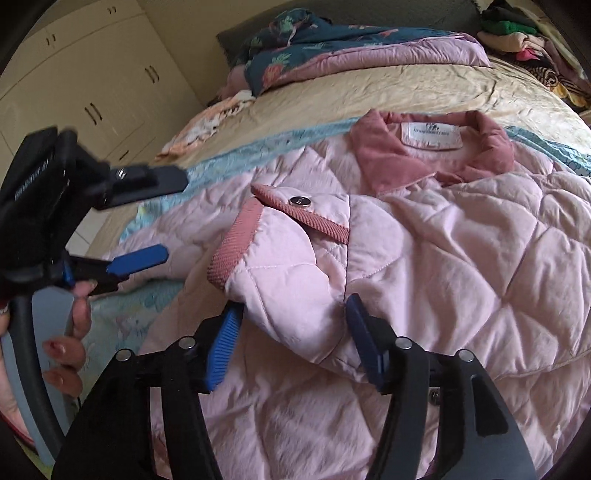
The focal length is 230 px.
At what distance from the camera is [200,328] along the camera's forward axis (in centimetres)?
8.6

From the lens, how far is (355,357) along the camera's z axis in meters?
0.099

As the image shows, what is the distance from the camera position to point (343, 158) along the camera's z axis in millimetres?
262

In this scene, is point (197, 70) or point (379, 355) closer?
point (379, 355)

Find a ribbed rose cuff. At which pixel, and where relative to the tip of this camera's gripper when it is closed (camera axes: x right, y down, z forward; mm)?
[236, 244], offset (-30, -36, -16)

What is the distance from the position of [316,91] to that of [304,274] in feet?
2.492

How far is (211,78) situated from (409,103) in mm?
2316

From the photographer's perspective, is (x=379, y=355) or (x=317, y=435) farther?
(x=317, y=435)

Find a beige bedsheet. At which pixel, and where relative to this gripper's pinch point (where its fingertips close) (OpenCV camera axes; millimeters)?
(388, 96), offset (231, -395, 308)

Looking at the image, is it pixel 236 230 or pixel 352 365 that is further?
pixel 236 230

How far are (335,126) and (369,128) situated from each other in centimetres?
13.0

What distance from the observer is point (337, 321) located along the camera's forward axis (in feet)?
0.359

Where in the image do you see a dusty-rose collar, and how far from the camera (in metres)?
(381,155), 0.235 metres

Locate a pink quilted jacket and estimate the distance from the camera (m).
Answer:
(462, 259), 0.106 m

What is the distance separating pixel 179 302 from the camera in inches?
8.41

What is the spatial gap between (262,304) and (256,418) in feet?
0.295

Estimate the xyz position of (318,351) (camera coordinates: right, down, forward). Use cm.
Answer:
(1.2, 5.5, 10.4)

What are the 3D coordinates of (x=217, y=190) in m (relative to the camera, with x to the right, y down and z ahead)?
(-0.116, -0.079, 0.327)

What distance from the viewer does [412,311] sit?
105mm

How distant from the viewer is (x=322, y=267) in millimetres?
129

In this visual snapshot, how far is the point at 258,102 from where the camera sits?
2.860 ft
